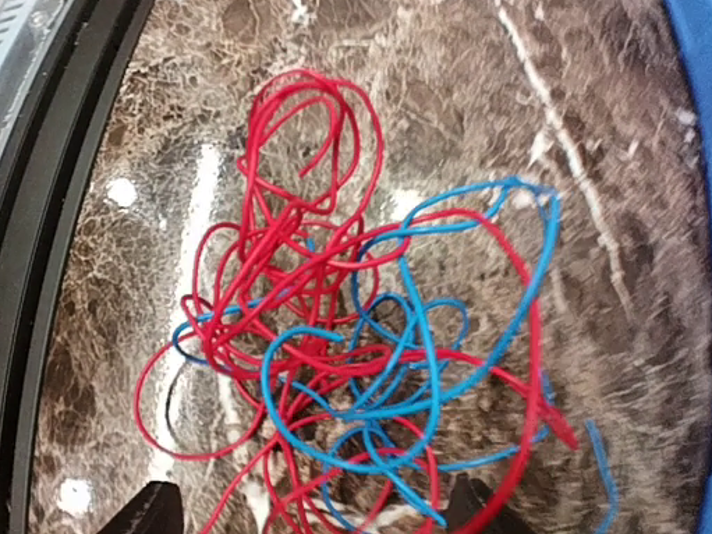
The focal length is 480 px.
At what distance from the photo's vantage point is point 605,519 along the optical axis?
0.157 metres

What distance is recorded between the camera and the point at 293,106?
203 mm

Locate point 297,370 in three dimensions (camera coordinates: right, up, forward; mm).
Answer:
(-21, -37, 166)

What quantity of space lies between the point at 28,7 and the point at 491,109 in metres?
0.282

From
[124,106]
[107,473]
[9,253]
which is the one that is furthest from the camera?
[124,106]

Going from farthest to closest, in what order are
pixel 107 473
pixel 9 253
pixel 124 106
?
pixel 124 106 → pixel 9 253 → pixel 107 473

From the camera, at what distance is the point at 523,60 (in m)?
0.222

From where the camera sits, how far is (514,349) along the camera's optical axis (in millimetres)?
177

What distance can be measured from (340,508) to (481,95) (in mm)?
187

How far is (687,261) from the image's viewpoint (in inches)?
7.61

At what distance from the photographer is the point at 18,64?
20.5 cm

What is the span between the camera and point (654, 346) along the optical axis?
18.0 centimetres

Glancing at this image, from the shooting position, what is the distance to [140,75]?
0.206m

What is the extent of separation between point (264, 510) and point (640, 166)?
8.96 inches

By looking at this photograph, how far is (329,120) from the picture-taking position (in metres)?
0.202

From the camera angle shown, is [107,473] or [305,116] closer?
[107,473]

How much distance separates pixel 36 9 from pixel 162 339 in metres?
0.230

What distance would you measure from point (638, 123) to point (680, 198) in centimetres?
4.5

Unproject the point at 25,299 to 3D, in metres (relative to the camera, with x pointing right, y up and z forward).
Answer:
(-0.141, -0.014, 0.170)

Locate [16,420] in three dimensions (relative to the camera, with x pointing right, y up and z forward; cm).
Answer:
(-13.9, -6.4, 15.5)

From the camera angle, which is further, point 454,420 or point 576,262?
point 576,262

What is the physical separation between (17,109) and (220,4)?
123mm
